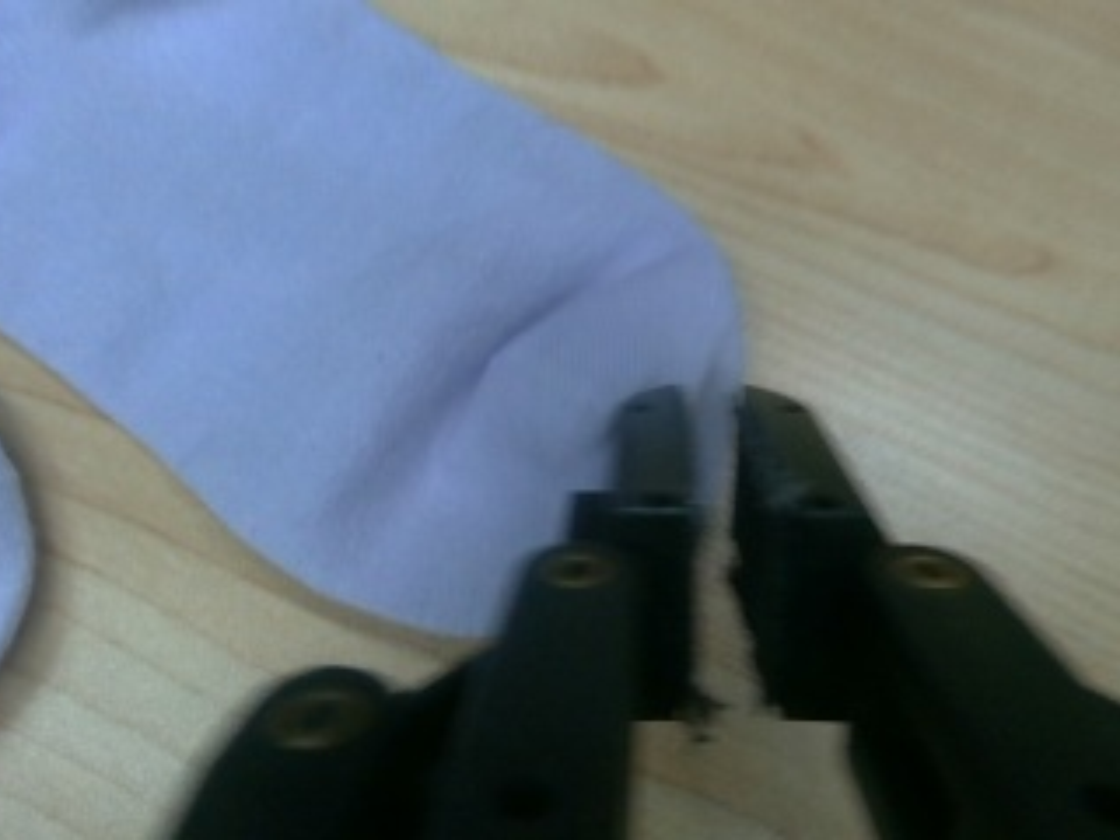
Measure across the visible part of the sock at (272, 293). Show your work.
True span ≈ 8.4 cm
Edge pixels: (163, 458), (433, 53)
Span in pixels = sqrt((433 - 163)^2 + (458 - 53)^2) = 487 px
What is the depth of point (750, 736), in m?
0.119
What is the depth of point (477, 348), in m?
0.105
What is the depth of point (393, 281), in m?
0.108
